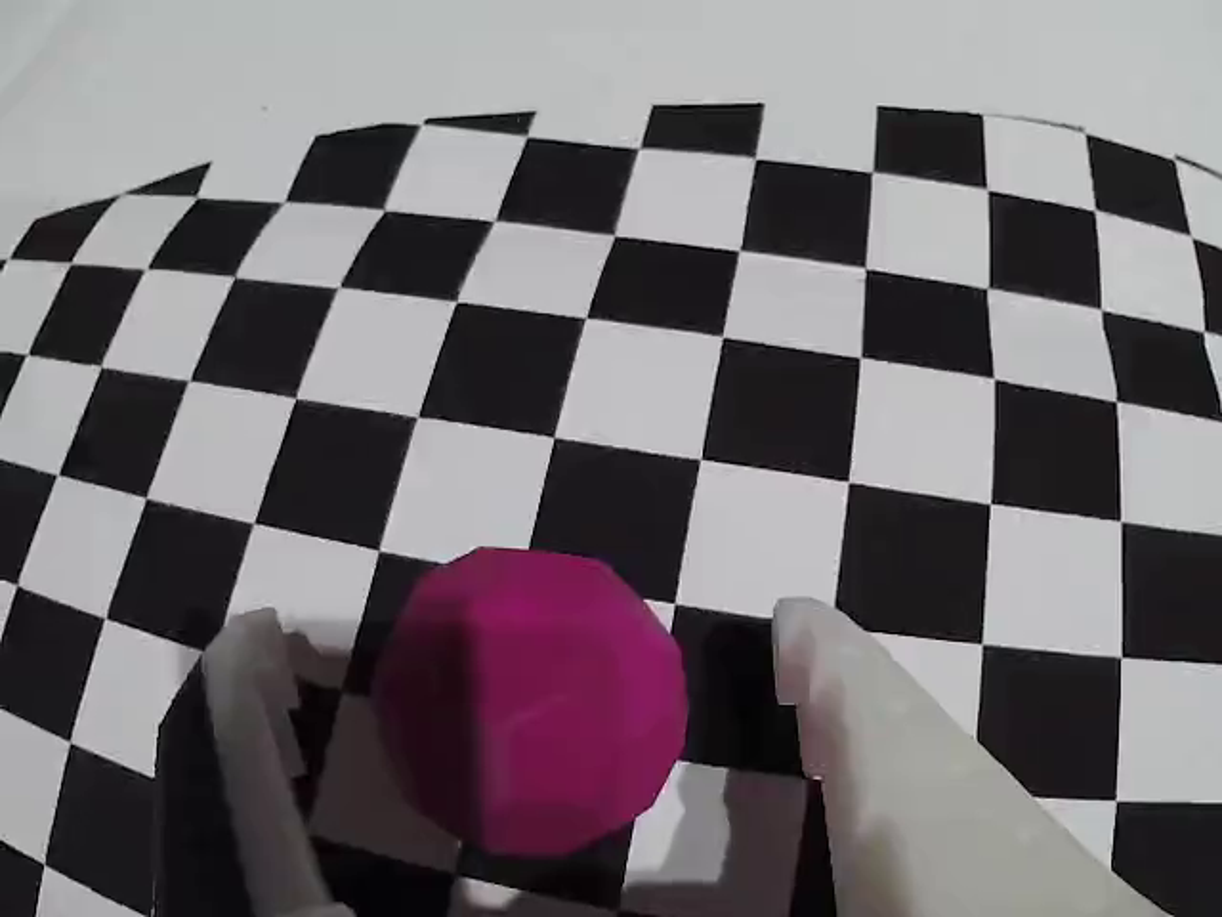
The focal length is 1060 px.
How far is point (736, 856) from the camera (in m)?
0.116
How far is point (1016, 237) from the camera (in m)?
0.162
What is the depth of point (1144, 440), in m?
0.142
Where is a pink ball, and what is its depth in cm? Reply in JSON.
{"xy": [531, 698], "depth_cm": 9.5}
